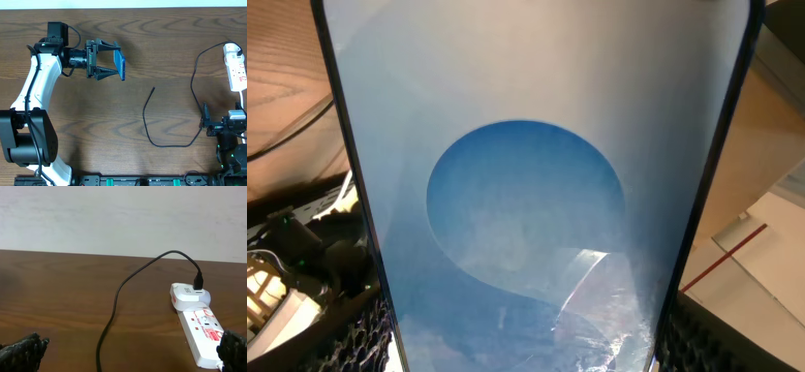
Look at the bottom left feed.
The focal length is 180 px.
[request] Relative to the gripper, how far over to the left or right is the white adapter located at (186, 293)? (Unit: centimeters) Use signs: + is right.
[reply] +11.2
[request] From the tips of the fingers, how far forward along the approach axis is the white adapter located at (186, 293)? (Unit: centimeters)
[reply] 23.0
